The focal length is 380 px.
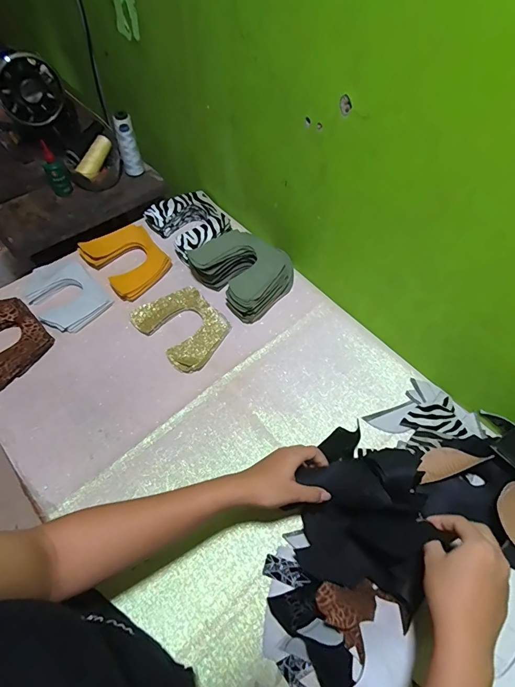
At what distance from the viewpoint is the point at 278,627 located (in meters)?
0.478

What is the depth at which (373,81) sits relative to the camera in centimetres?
46.7

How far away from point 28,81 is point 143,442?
83.8 centimetres

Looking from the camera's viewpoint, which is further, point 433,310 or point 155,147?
point 155,147

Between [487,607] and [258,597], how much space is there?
0.282 m

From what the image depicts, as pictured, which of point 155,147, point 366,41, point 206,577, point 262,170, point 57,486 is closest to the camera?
point 366,41

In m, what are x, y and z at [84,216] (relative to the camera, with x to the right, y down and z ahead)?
(-0.407, -0.298, 0.901)

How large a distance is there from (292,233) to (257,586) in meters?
0.592

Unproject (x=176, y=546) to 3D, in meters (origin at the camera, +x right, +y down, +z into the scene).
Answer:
(-0.111, 0.278, 0.524)

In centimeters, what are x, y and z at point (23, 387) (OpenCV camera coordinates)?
(-39.6, 7.4, 65.0)

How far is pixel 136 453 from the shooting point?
591 mm

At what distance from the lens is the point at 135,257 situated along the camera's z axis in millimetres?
817

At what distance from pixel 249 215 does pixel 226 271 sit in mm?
166

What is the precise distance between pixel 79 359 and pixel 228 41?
601 mm

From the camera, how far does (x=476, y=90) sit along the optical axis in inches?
15.99

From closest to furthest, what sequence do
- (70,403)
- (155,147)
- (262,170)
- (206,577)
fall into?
(206,577), (70,403), (262,170), (155,147)

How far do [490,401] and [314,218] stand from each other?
41.1cm

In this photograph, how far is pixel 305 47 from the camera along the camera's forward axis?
0.517 meters

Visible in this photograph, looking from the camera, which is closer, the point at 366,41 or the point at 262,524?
the point at 366,41

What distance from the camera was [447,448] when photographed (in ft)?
1.843

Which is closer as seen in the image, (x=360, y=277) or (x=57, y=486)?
(x=57, y=486)

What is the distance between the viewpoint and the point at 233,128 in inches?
29.88

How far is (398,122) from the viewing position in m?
0.476
